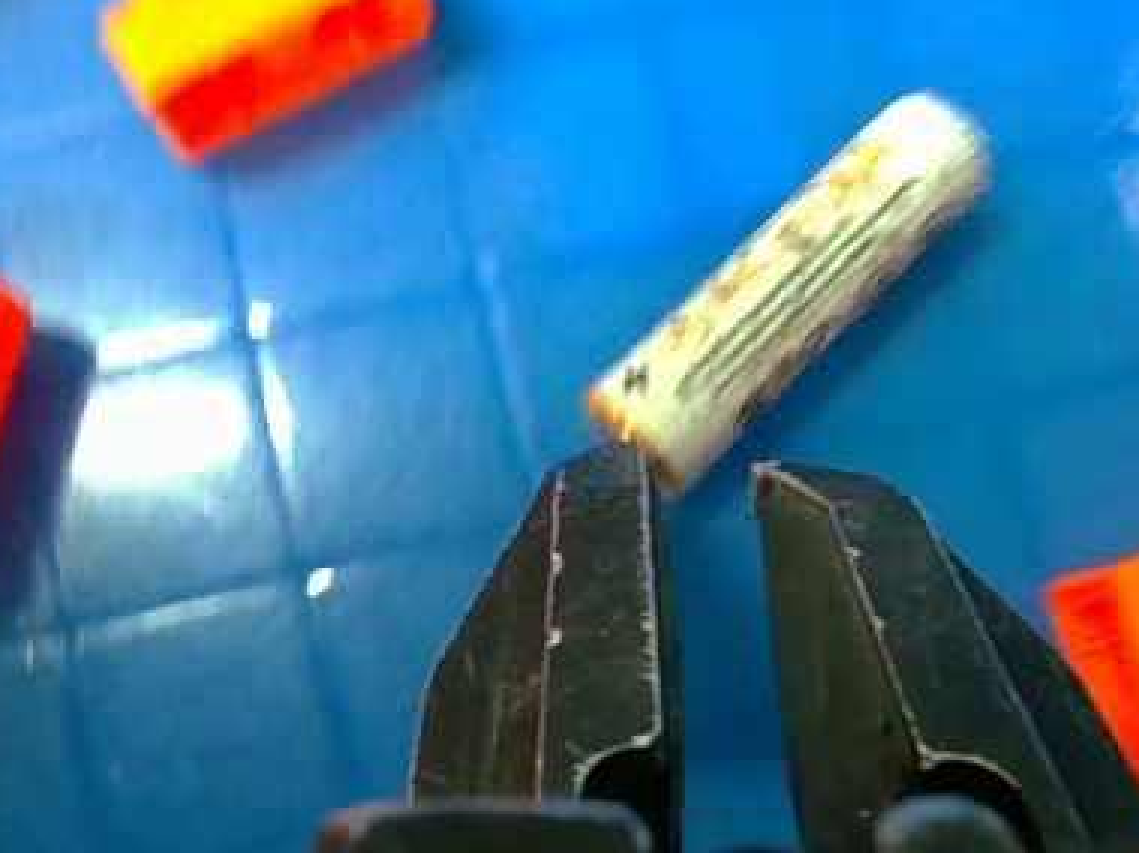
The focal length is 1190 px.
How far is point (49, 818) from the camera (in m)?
0.112
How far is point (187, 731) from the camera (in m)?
0.115
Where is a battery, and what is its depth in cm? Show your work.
Pixel: (785, 295)
Opposite edges: (751, 238), (840, 331)
Span in the image = √((840 - 751)² + (331 - 238)²) = 129 px
True span ≈ 1.3 cm
Distance from the camera = focal length × true span / span in the image = 1190 × 1.3 / 129 = 12.0 cm
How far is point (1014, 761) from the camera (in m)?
0.067
